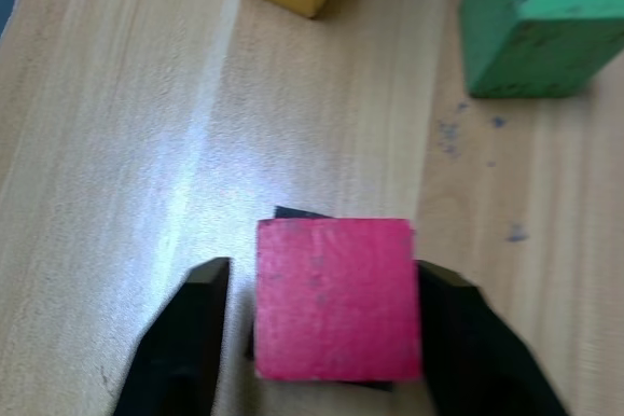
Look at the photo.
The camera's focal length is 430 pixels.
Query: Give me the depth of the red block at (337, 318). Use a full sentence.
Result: Relative to the camera, the red block at (337, 318) sits at a depth of 0.111 metres.
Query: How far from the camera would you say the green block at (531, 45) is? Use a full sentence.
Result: The distance from the camera to the green block at (531, 45) comes out to 0.138 metres.
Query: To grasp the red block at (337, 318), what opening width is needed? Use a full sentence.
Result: The width across the red block at (337, 318) works out to 0.042 metres.
